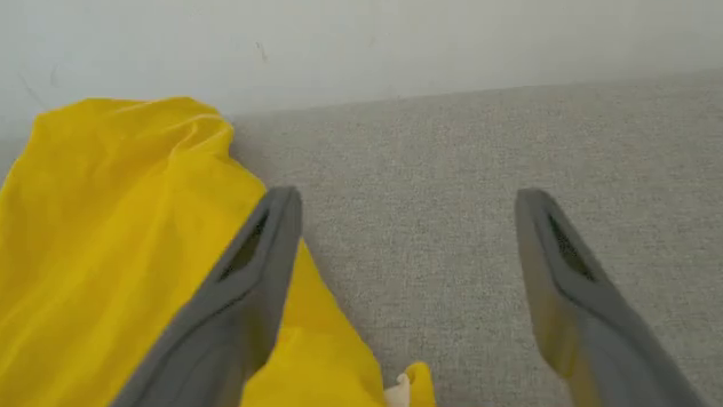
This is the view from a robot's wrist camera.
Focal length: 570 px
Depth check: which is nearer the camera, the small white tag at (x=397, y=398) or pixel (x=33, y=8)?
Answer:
The small white tag at (x=397, y=398).
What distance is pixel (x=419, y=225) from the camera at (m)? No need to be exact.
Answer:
Around 0.28 m.
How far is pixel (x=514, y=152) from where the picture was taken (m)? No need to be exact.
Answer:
Around 0.31 m.
